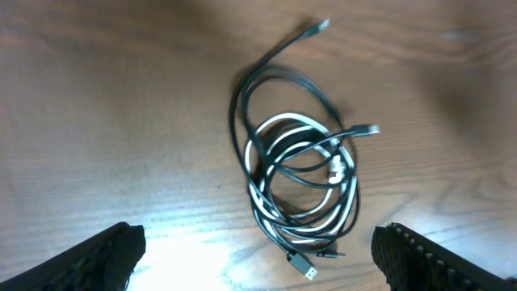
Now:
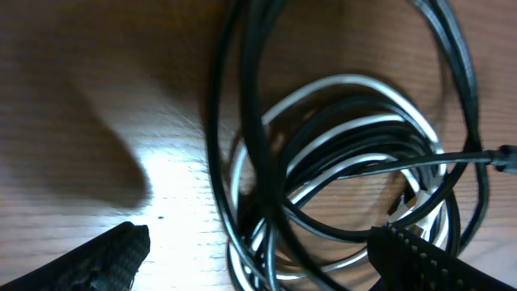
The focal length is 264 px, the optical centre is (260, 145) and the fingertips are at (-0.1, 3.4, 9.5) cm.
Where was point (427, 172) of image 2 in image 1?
[328, 146]
